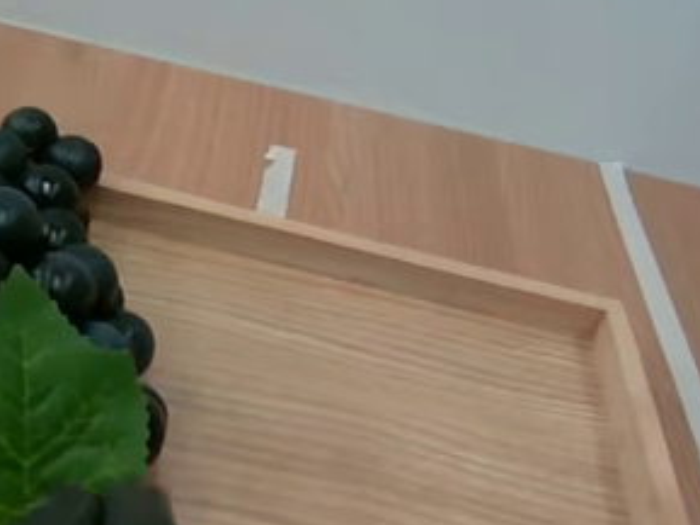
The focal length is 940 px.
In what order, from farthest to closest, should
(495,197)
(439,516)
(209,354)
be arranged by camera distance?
(495,197), (209,354), (439,516)

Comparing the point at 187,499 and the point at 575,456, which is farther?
the point at 575,456

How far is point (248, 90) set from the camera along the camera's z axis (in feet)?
1.529

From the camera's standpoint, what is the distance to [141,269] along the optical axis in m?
0.322

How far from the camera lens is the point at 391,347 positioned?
1.069 feet

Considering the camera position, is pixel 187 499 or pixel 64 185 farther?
pixel 64 185

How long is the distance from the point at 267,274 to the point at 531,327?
0.099m

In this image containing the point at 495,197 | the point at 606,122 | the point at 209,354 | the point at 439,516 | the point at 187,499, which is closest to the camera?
the point at 187,499

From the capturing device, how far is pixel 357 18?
0.458 meters

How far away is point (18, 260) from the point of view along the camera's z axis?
0.239 metres

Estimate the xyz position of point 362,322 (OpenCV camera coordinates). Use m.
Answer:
(0.003, 0.021, 0.332)

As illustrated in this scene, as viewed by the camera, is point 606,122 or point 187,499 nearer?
point 187,499

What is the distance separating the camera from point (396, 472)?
0.926ft

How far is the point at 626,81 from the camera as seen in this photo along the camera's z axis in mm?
474

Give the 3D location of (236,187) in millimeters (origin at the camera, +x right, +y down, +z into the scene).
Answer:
(-49, -32, 394)

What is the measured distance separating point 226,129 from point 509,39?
0.143 m

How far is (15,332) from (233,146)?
0.226 m

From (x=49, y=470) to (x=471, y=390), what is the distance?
0.156 meters

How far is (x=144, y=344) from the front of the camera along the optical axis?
25.9 centimetres

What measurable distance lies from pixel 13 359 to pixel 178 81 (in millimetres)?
273

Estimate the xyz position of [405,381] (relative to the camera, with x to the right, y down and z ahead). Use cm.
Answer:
(1.7, 3.9, 31.5)

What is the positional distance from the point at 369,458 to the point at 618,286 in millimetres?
172

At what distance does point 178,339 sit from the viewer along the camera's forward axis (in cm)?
30.0
